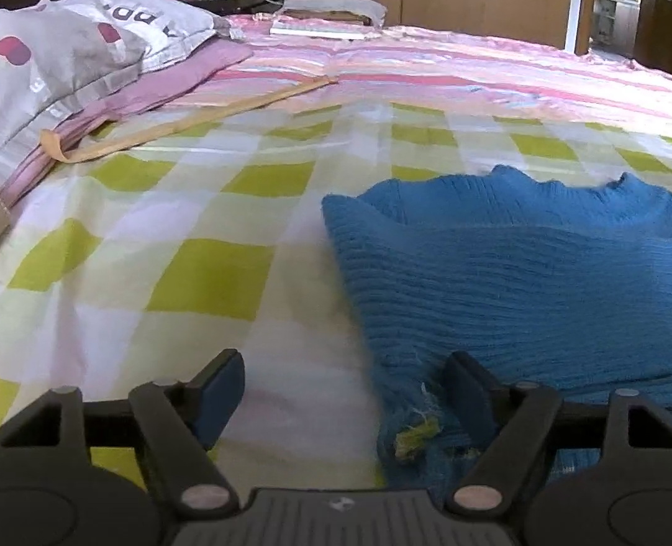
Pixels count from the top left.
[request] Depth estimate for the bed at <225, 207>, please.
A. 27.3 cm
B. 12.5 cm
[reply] A. 27.3 cm
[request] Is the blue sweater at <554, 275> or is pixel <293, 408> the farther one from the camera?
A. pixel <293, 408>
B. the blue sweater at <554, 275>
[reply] B. the blue sweater at <554, 275>
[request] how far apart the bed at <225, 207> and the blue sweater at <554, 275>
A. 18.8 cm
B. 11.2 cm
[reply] A. 18.8 cm
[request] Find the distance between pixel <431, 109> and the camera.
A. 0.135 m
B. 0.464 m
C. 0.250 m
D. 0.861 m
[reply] B. 0.464 m
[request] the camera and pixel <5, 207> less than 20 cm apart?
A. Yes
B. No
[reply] B. No
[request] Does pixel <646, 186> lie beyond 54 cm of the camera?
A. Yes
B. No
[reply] B. No
